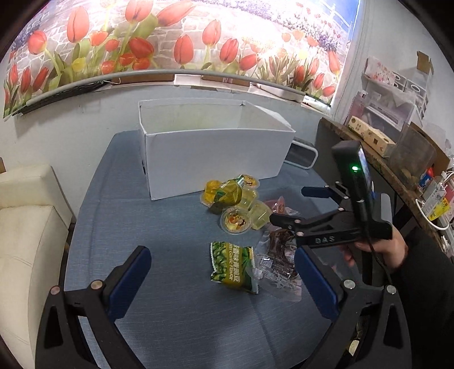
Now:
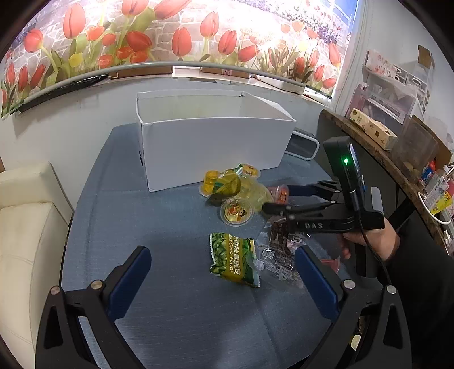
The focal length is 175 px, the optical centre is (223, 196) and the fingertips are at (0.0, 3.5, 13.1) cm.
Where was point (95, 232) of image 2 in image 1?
[97, 238]
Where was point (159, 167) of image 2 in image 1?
[161, 176]
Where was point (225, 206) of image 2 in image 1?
[225, 215]
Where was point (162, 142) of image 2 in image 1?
[165, 152]
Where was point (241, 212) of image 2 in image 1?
[240, 222]
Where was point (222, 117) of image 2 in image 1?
[223, 129]
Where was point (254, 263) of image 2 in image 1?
[253, 272]
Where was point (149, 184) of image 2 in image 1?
[151, 193]
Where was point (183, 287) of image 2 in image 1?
[184, 293]
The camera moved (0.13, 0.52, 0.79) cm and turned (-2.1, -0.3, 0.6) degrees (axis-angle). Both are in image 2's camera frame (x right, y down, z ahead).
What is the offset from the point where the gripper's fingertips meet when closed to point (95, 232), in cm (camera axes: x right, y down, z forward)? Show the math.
In image 1: (97, 238)
Lens distortion: too large to triangulate
Depth ≈ 19.7 cm
Right of the camera ≈ -18.4 cm
Down from the camera ≈ 5.1 cm
From the fingertips = (right, down, depth) − fingertips = (-18.4, 5.1, 19.7) − (0.0, 3.5, 13.1) = (-18.4, 1.6, 6.6) cm
Between the fingers? no
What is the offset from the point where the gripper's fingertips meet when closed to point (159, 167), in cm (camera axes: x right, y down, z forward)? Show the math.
In image 1: (161, 176)
Lens distortion: small
Without the rotation = (161, 176) rotated by (2.1, 0.3, -0.6) degrees = (161, 170)
Disparity in y = 170 − 167 = 3 px, too small to triangulate
Depth ≈ 24.4 cm
Right of the camera ≈ -9.6 cm
Down from the camera ≈ -4.3 cm
From the fingertips = (right, down, depth) − fingertips = (-9.6, -4.3, 24.4) − (0.0, 3.5, 13.1) = (-9.6, -7.8, 11.3) cm
Between the fingers? no
